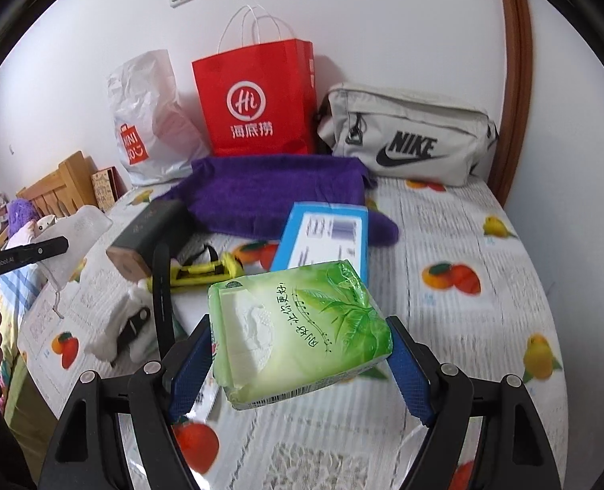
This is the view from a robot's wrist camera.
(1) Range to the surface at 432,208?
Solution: 14.6 in
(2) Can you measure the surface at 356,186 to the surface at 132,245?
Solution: 12.9 in
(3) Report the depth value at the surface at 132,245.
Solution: 10.3 in
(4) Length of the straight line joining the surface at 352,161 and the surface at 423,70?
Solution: 12.0 in
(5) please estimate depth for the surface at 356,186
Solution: 14.4 in
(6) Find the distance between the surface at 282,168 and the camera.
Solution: 19.1 in
